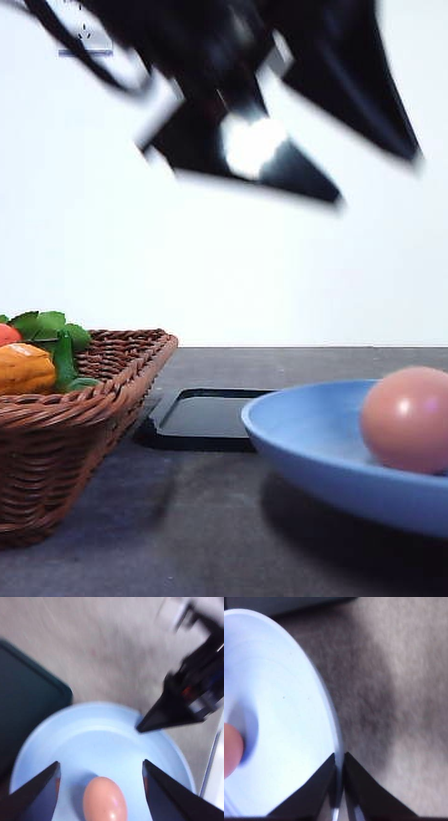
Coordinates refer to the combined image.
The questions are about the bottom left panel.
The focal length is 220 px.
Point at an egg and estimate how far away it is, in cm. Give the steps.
Pixel: (104, 803)
Edge pixels: (83, 803), (125, 803)
Span in pixels = 125 - 83 = 42 px
Real span ≈ 4.2 cm
Distance from the camera = focal length × real span / span in pixels = 220 × 4.2 / 42 = 22.0 cm
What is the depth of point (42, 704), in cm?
31.5
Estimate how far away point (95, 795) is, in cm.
21.4
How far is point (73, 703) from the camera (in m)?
0.334
